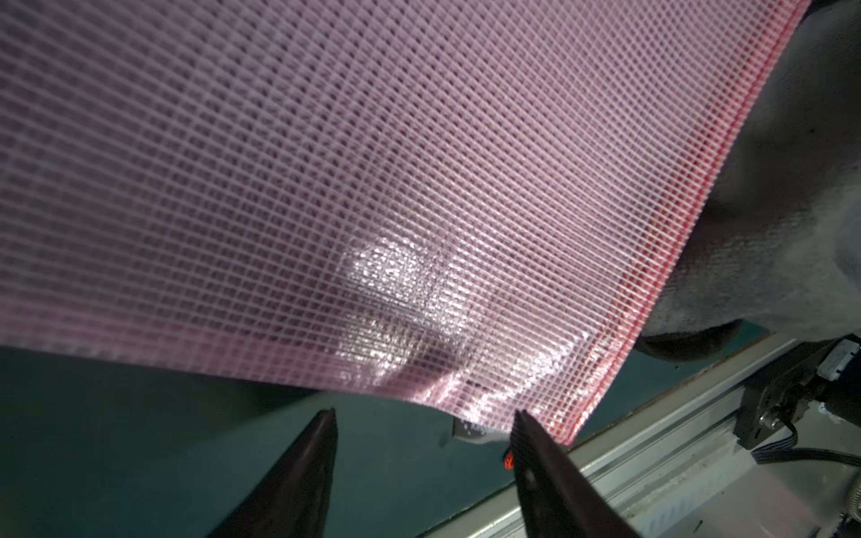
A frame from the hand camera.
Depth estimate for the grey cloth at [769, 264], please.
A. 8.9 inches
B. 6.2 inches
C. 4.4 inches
C
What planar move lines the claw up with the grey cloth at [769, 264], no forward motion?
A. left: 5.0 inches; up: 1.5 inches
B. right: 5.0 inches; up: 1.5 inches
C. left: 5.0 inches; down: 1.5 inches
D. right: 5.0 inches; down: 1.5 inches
B
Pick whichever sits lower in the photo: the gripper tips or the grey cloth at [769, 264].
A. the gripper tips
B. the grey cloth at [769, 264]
A
